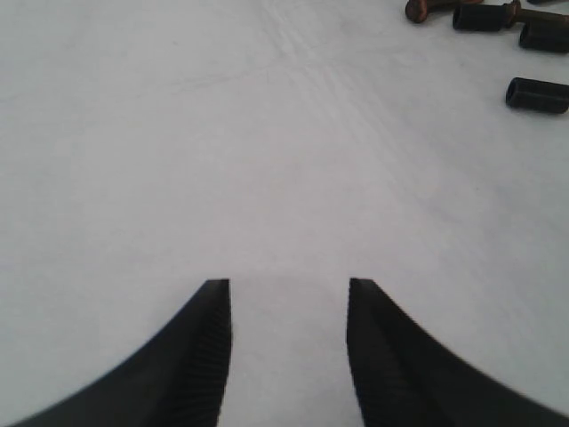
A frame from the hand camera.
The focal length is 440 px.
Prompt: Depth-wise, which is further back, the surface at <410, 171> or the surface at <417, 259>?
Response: the surface at <410, 171>

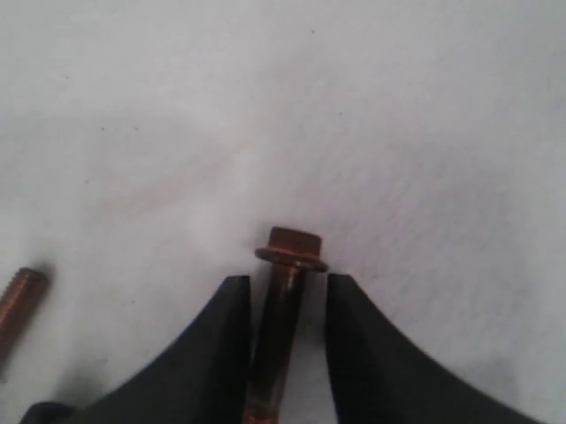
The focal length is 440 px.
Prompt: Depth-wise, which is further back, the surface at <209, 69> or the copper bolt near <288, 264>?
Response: the surface at <209, 69>

